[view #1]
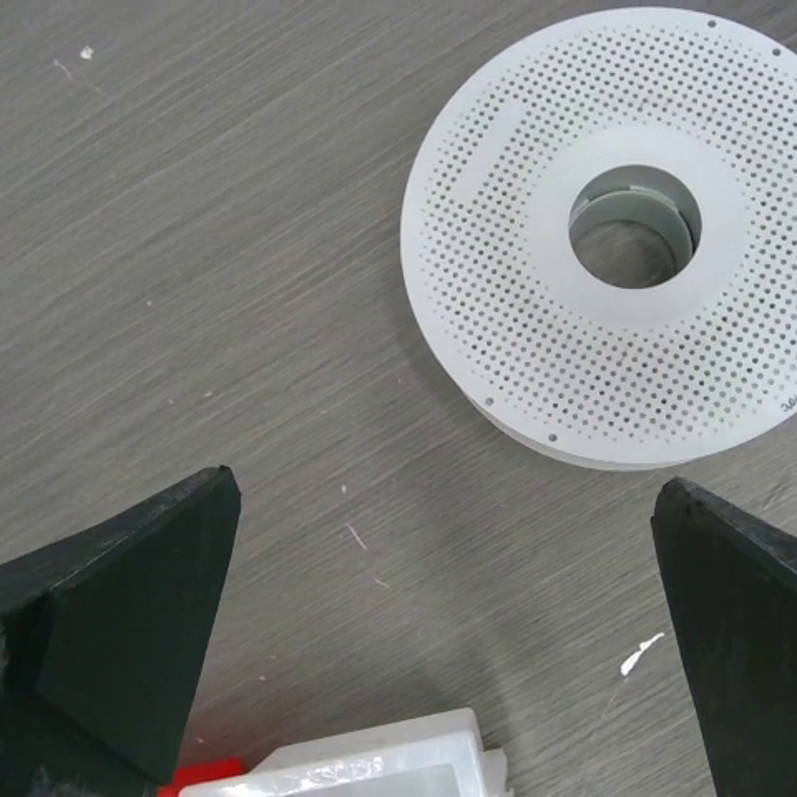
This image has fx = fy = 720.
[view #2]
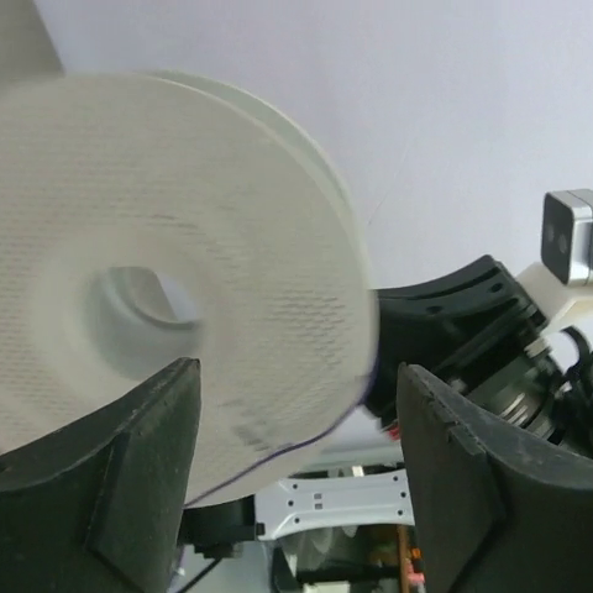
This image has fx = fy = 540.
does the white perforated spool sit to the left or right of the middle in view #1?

right

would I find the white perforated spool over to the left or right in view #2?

left

